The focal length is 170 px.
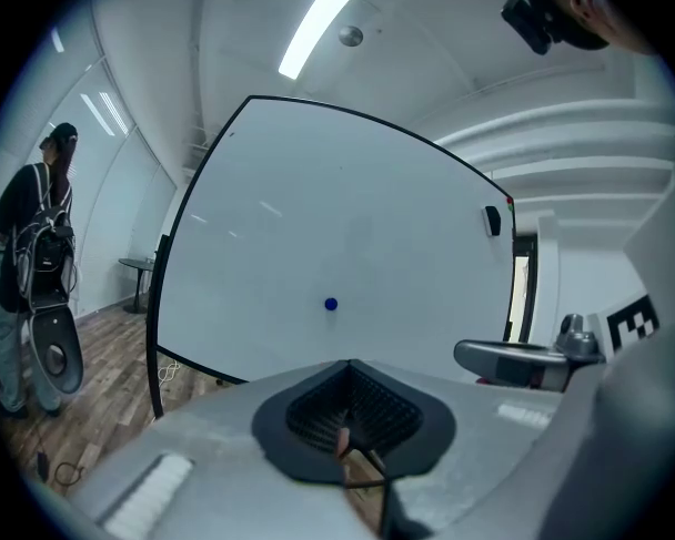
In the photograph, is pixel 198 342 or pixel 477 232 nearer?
pixel 198 342

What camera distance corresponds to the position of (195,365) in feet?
1.092

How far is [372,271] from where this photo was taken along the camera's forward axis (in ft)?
1.366

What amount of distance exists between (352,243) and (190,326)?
1.555ft

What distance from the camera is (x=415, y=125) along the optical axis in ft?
3.928

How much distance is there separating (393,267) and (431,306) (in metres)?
0.164

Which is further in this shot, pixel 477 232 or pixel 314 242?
pixel 477 232

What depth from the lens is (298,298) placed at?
0.386m

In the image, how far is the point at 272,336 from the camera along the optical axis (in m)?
0.371

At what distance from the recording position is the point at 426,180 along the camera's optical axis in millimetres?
466

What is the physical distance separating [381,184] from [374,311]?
0.352m

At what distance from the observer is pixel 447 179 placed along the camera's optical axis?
0.481m

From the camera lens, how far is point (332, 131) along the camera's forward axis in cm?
43.5

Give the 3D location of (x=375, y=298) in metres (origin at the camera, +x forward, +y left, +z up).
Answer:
(0.412, -0.097, -0.073)

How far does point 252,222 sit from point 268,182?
0.117 metres

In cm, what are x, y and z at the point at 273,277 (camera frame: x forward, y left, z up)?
(38.2, 15.1, -1.8)

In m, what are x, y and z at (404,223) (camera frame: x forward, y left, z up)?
(0.440, -0.187, 0.131)

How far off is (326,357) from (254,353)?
17.8cm

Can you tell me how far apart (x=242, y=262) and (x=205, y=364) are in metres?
0.291

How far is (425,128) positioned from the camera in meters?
1.144
